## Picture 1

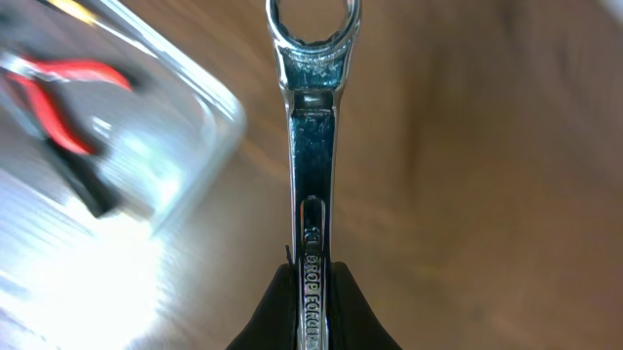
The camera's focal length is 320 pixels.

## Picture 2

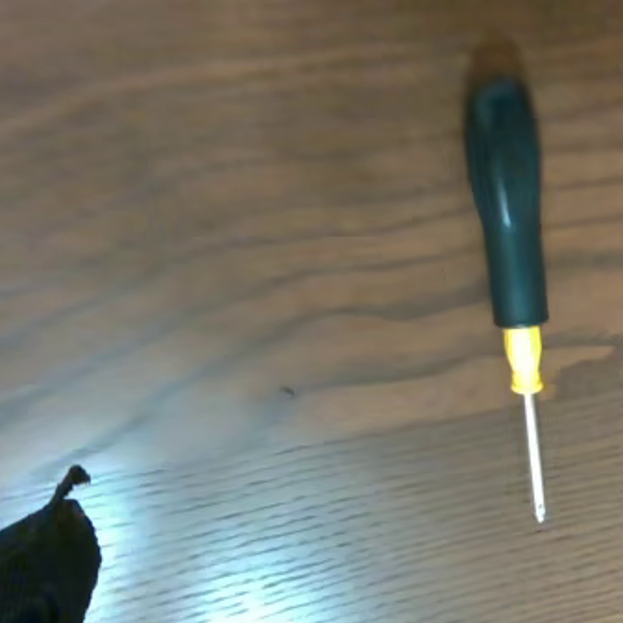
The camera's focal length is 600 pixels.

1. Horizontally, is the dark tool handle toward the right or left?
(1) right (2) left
(1)
